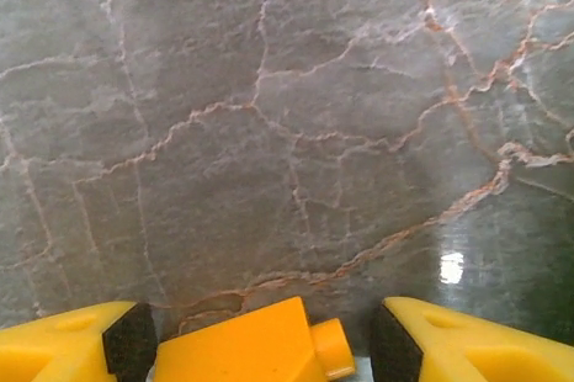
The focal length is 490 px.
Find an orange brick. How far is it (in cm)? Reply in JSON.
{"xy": [232, 377], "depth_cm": 7.8}
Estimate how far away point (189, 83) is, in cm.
7.8
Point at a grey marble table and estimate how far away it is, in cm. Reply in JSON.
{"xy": [256, 93], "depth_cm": 7.9}
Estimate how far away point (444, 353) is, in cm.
6.8
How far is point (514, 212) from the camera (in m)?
0.088
